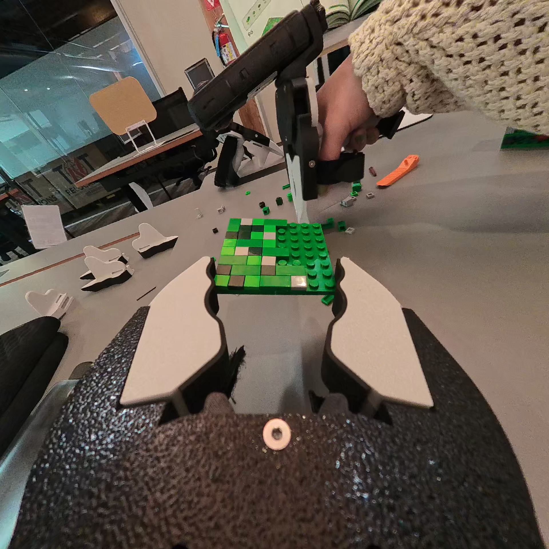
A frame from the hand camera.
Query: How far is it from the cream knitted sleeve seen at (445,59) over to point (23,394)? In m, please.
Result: It's about 0.493 m.
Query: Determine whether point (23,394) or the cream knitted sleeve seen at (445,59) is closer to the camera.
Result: The cream knitted sleeve seen at (445,59) is nearer the lens.
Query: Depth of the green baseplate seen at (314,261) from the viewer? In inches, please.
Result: 5.3 in.
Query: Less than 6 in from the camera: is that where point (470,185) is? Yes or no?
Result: no
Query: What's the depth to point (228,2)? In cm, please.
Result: Somewhere near 37.1 cm.
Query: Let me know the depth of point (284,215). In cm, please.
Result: That's 34.0 cm.
